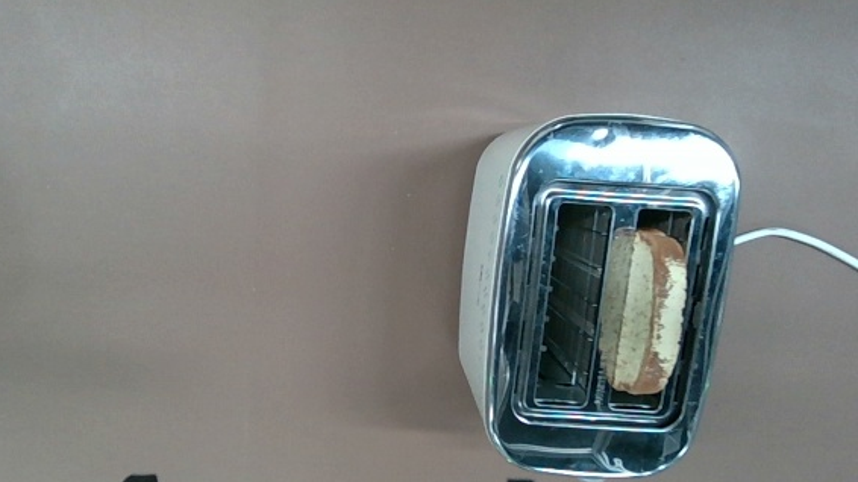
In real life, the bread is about 11.0 cm long.
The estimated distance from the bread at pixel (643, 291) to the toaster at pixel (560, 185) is 8.8 cm.
